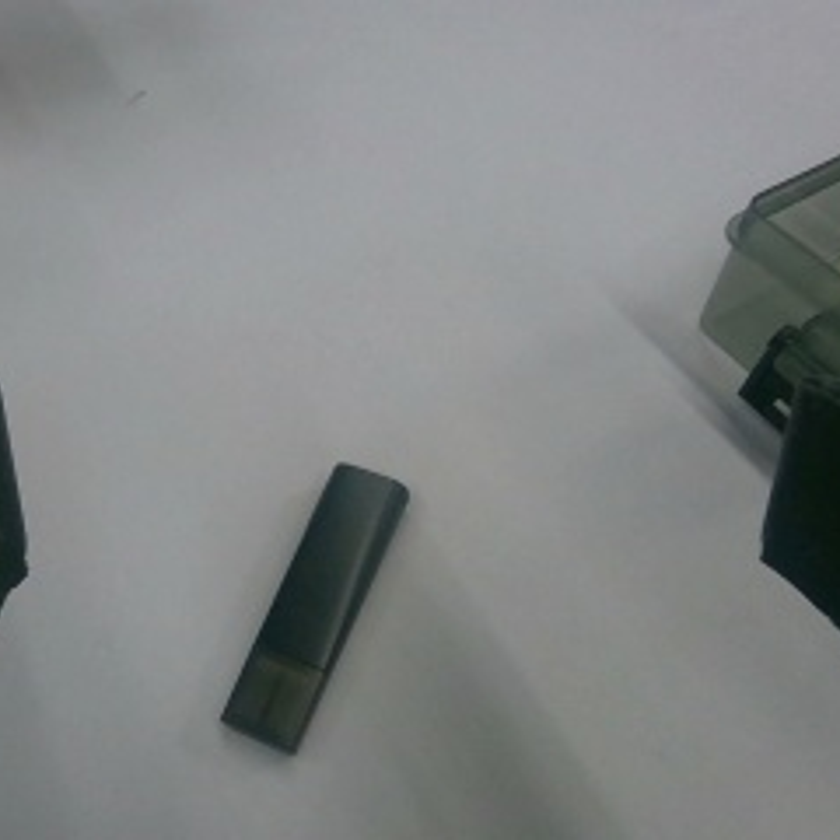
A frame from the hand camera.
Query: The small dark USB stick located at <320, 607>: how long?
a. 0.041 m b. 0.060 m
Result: b
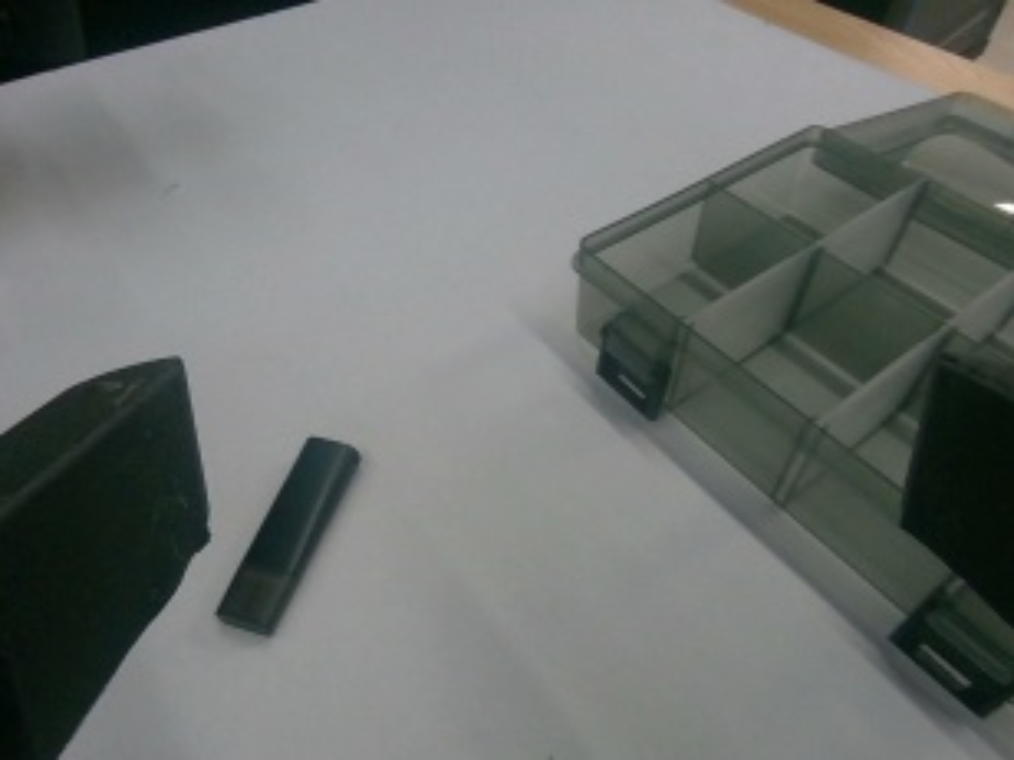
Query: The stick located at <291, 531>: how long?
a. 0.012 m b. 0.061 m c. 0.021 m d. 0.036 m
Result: b
